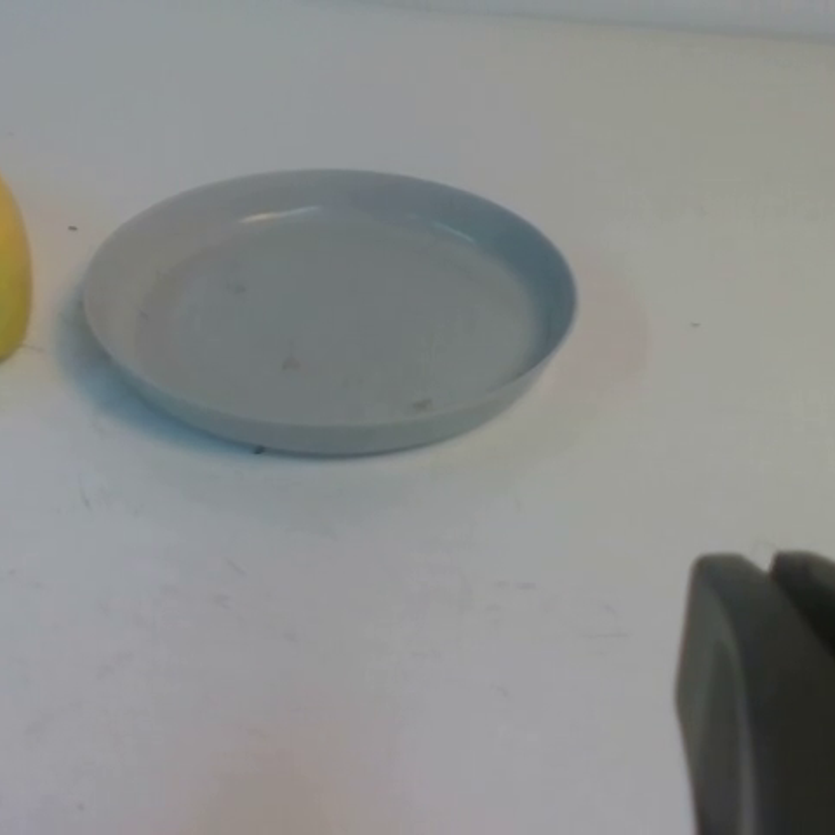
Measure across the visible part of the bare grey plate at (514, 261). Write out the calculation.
True size: about 18.8 cm
Opposite edges: (84, 313), (573, 313)
Apparent size = 573 - 84 = 489 px
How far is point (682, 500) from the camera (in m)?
0.353
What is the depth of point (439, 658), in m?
0.297
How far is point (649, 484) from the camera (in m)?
0.358
